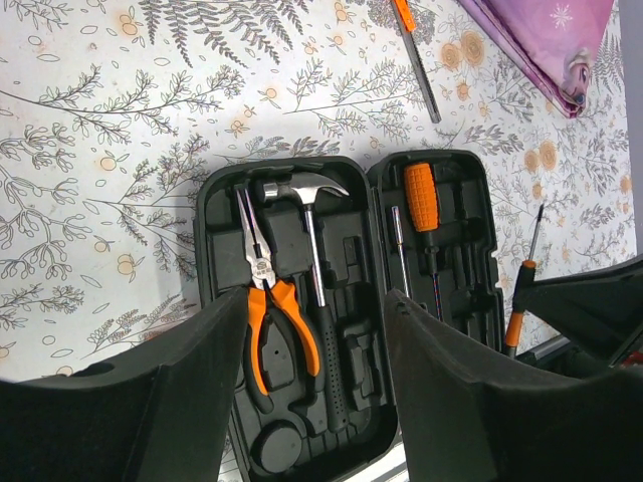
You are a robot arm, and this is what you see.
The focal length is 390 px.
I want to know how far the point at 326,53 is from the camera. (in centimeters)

34.0 centimeters

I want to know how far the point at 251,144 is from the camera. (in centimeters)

30.5 centimeters

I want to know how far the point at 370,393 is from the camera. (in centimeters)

33.6 centimeters

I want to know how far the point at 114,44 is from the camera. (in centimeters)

25.6 centimeters

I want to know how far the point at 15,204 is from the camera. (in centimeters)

22.9 centimeters

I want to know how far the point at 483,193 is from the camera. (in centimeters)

39.7 centimeters

